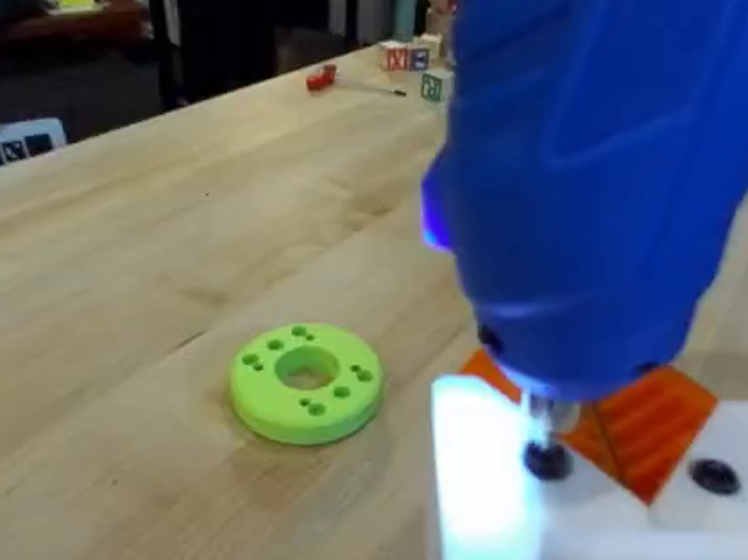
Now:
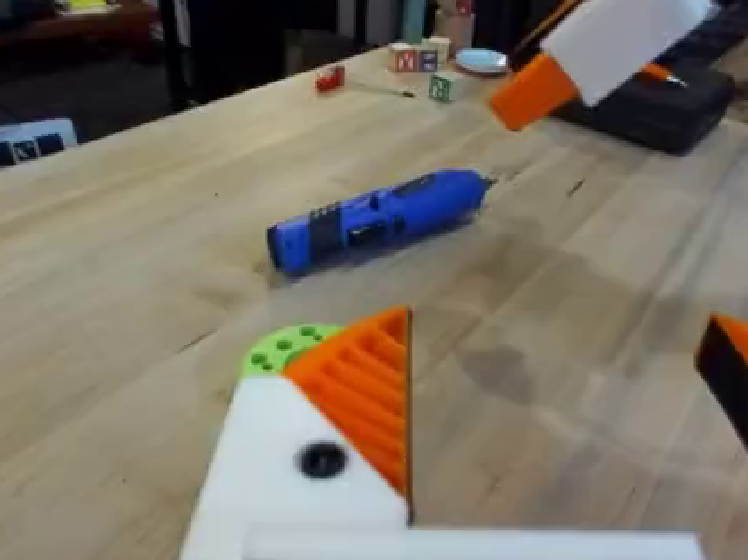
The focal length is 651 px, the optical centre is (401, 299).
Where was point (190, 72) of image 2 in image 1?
[180, 71]
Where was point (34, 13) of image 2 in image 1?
[22, 12]
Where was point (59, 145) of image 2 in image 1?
[49, 145]
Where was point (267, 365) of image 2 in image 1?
[258, 366]
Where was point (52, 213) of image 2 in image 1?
[41, 214]
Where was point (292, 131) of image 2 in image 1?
[283, 130]
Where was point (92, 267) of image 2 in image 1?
[81, 268]
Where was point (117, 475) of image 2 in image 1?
[107, 476]
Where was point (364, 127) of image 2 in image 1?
[354, 126]
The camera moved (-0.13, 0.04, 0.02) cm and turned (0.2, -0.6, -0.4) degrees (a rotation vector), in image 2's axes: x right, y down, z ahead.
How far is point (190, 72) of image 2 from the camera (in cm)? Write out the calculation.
Match in image 1: (180, 71)
Lens distortion: small
Corrected for the turn = (180, 71) rotated by (-0.2, 0.6, 0.4) degrees = (189, 73)
Disparity in x = 189 - 190 = -1 px, too small to triangulate
Estimated depth ≈ 281.9 cm
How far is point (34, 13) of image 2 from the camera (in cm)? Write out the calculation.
Match in image 1: (22, 12)
Lens distortion: small
Corrected for the turn = (22, 12) rotated by (-0.2, 0.6, 0.4) degrees = (34, 14)
Disparity in y = 14 - 13 = 1 px, too small to triangulate
Estimated depth ≈ 130.8 cm
